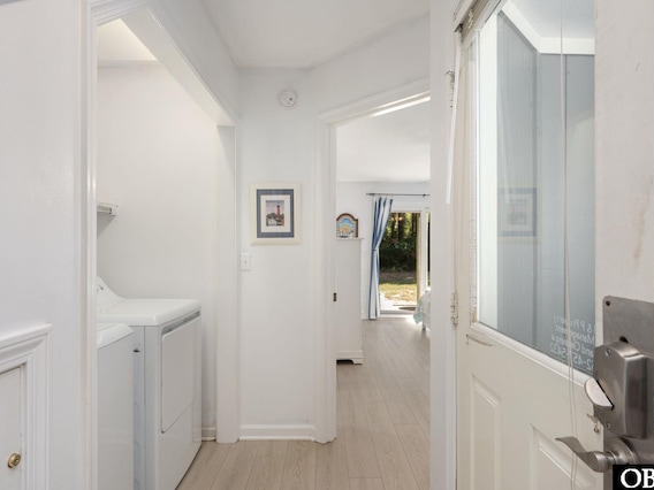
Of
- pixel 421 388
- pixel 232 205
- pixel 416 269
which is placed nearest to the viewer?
pixel 232 205

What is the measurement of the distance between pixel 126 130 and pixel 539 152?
2.56 meters

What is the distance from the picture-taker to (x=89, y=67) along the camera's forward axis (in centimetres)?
94

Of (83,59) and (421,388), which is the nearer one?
(83,59)

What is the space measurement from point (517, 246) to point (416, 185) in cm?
625

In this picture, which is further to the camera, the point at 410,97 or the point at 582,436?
the point at 410,97

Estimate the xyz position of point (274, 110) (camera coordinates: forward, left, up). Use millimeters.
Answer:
(2514, 378, 972)

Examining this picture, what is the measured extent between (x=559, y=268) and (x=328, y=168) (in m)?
1.88

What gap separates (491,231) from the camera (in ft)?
3.57

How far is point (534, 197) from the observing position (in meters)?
0.86

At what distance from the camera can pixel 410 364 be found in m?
4.08

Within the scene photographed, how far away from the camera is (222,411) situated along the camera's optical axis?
241 cm

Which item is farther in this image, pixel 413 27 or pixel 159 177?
pixel 159 177

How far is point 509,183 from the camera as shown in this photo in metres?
0.98

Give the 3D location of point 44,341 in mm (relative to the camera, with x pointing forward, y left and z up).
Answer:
(803, 649, -221)

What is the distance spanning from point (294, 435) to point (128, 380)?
1.38m

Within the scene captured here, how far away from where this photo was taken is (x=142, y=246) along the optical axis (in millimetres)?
2436

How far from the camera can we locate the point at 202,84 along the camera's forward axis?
1793 millimetres

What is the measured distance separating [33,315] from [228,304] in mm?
1644

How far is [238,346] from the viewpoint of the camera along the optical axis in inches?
98.0

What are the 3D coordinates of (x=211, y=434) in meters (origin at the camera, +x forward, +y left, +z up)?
(2.45, 0.81, -1.34)

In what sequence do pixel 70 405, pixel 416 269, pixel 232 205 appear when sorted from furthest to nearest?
1. pixel 416 269
2. pixel 232 205
3. pixel 70 405

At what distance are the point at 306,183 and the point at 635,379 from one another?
223 centimetres
